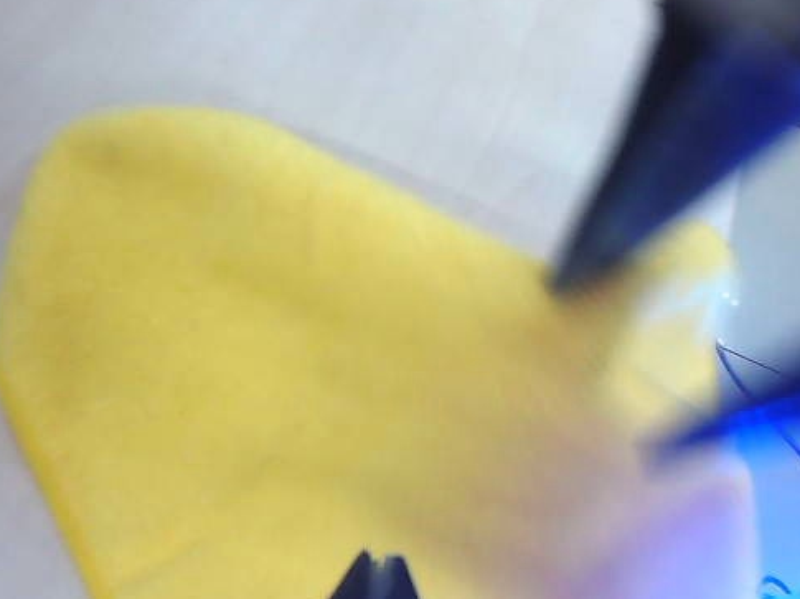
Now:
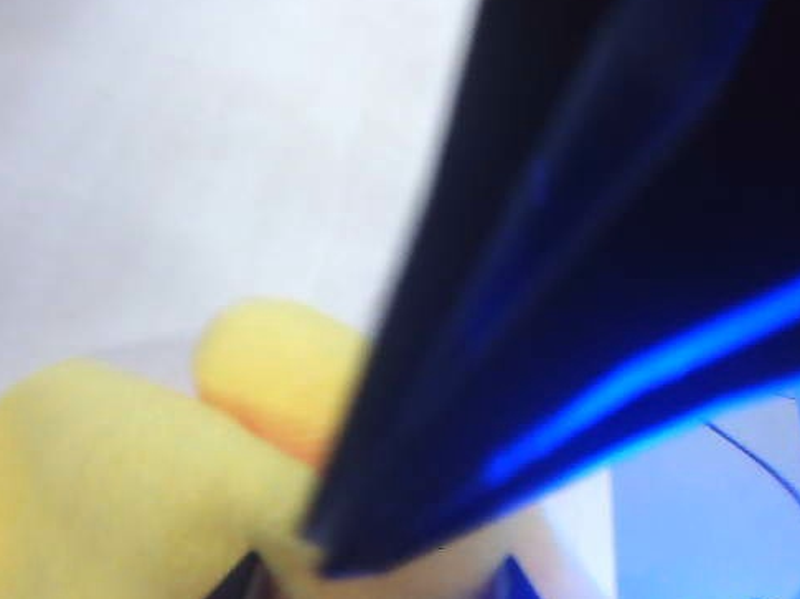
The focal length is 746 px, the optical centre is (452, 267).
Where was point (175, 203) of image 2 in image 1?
[367, 64]
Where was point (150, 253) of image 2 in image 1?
[343, 101]
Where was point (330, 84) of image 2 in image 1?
out of view
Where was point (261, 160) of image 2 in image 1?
[443, 42]
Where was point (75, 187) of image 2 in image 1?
[286, 31]
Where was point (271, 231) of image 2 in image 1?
[445, 105]
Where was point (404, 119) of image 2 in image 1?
[574, 31]
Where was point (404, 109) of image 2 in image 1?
[575, 22]
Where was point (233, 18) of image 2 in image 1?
out of view
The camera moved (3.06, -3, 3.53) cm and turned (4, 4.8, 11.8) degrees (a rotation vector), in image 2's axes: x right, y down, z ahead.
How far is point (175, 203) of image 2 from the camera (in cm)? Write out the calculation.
In image 1: (367, 64)
Lens distortion: small
Corrected for the turn = (367, 64) rotated by (-4, -4.8, -11.8) degrees = (271, 144)
Shift in x = 271 - 175 = 96 px
Pixels from centre = 271 - 452 = -181 px
Depth = (focal length · move right - pixels from centre · move ahead) / shift = (746 · 3.06 - (-181) · 3.53) / 96 = (2282.76 - (-638.93)) / 96 = 2921.69 / 96 = 30.4 cm
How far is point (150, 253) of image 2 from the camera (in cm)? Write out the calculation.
In image 1: (343, 101)
Lens distortion: small
Corrected for the turn = (343, 101) rotated by (-4, -4.8, -11.8) degrees = (254, 184)
Shift in x = 254 - 150 = 104 px
Pixels from centre = 254 - 452 = -198 px
Depth = (focal length · move right - pixels from centre · move ahead) / shift = (746 · 3.06 - (-198) · 3.53) / 104 = (2282.76 - (-698.94)) / 104 = 2981.7 / 104 = 28.7 cm
